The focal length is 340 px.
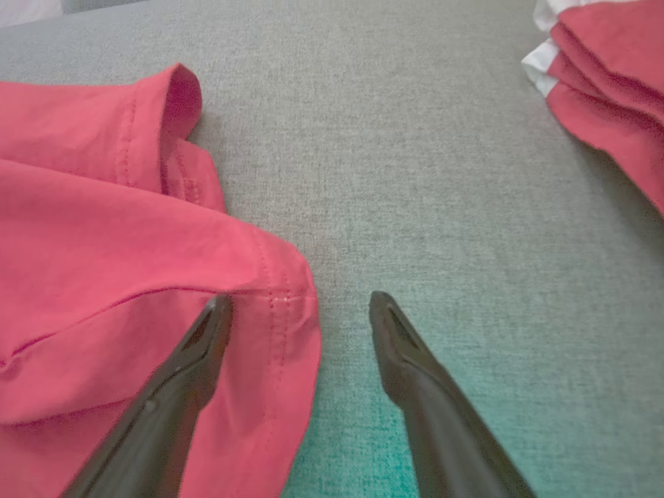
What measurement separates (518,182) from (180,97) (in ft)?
0.51

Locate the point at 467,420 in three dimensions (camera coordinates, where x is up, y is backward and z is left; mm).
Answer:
(-32, -64, -25)

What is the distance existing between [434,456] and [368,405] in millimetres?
49

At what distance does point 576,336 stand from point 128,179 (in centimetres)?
16.9

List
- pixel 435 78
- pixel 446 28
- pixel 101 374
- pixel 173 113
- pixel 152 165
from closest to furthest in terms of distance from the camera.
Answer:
pixel 101 374
pixel 152 165
pixel 173 113
pixel 435 78
pixel 446 28

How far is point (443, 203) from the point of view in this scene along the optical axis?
14.7cm

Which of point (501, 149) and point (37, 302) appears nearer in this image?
point (37, 302)

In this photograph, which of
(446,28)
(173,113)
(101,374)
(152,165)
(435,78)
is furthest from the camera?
(446,28)

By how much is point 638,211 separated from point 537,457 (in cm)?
10.8

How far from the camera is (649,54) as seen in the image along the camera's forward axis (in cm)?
14.2

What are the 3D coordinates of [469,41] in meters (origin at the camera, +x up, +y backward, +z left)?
(0.119, -0.210, -0.078)

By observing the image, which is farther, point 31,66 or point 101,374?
point 31,66

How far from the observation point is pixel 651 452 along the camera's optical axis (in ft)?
0.35

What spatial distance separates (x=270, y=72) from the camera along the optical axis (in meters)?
0.19

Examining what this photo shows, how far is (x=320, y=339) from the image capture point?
107 mm

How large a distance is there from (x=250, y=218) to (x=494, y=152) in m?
0.11

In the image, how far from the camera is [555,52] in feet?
0.58

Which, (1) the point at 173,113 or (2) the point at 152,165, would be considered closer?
(2) the point at 152,165

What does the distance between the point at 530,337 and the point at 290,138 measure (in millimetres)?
128

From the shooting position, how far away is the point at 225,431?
9.9cm

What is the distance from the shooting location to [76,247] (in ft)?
0.38

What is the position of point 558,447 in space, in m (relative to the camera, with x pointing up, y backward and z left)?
(-0.061, -0.106, -0.070)

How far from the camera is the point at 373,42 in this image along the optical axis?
8.22 inches
